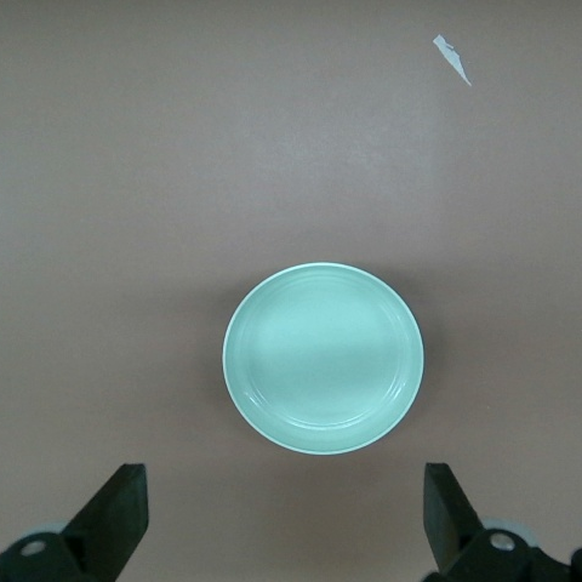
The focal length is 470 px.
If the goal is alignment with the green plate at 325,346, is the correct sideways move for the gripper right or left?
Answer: Right
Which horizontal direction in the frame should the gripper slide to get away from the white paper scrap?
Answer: Left
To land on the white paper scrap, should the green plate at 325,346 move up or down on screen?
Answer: Up
